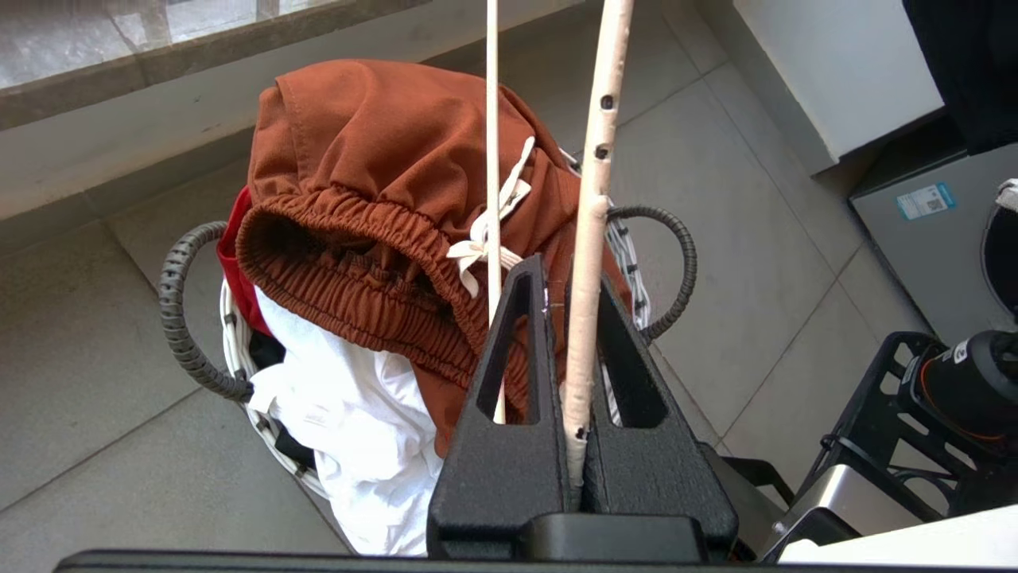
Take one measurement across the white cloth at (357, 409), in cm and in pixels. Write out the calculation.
Actual size ≈ 8.8 cm
Endpoints: (307, 446), (411, 371)
Size in the image = √((411 − 307)² + (446 − 371)²) = 128 px
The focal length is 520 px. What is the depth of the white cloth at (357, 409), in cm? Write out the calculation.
Depth = focal length × actual size / size in the image = 520 × 8.8 / 128 = 35.8 cm
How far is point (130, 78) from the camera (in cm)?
44.9
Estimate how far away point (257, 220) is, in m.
0.29
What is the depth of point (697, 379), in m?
1.00
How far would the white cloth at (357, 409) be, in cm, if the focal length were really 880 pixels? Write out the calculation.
Depth = focal length × actual size / size in the image = 880 × 8.8 / 128 = 60.5 cm
